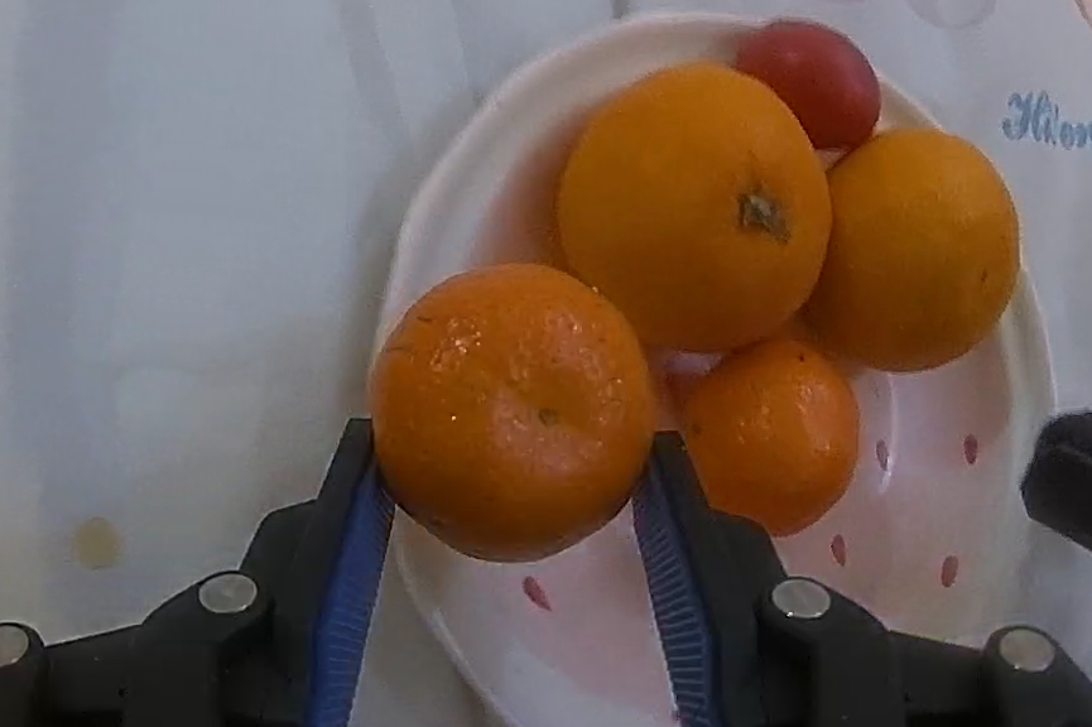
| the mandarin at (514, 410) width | 4.0 cm |
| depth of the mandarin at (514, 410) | 10.0 cm |
